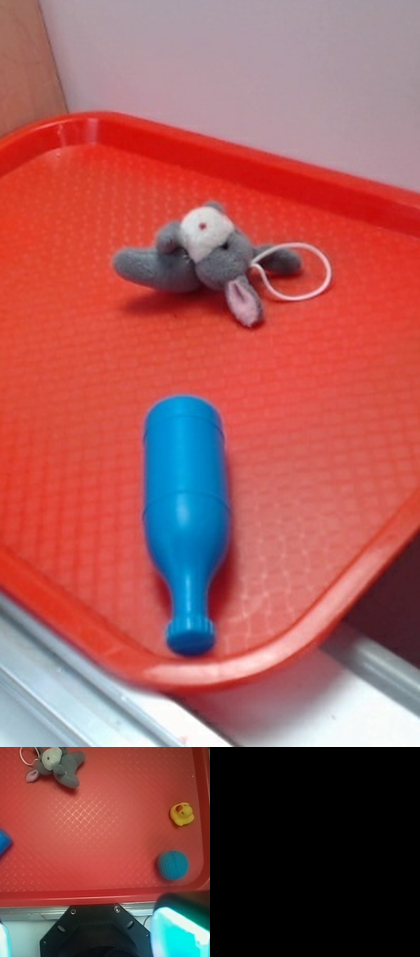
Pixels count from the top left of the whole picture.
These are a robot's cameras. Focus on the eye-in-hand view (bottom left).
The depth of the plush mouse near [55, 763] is 0.249 m.
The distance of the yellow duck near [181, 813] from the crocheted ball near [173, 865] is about 0.078 m.
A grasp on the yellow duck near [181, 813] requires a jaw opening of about 0.032 m.
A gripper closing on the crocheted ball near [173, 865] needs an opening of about 0.040 m.
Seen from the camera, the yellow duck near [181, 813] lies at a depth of 0.277 m.
